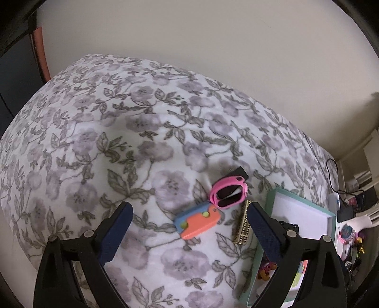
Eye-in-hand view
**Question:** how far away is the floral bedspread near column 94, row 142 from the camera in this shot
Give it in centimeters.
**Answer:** The floral bedspread near column 94, row 142 sits 25.0 cm from the camera.

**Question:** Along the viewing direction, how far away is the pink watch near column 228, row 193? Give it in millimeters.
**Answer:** From where the picture was taken, the pink watch near column 228, row 193 is about 214 mm away.

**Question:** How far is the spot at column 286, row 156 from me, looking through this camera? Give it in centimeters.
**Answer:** From the lens, the spot at column 286, row 156 is about 32.5 cm away.

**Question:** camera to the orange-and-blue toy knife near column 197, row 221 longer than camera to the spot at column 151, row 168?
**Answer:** No

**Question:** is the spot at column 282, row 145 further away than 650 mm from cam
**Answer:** No

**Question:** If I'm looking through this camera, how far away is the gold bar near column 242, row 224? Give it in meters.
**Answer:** From the viewpoint of this photo, the gold bar near column 242, row 224 is 0.218 m away.

